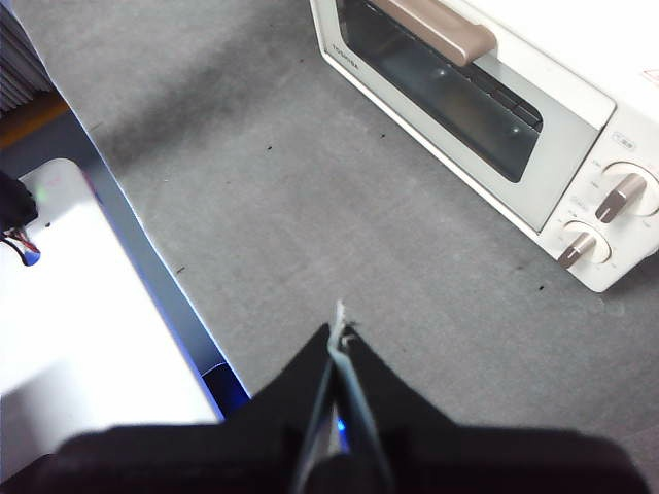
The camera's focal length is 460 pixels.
At what distance from the camera does point (550, 62) appear in centimeters?
It's 25.9 cm away.

Between point (312, 435) and point (301, 193), which is at greater depth?
I'd go with point (301, 193).

Quick one: how much further out is point (251, 106) than point (626, 58) in centimeters?
Around 27.4 cm deeper.

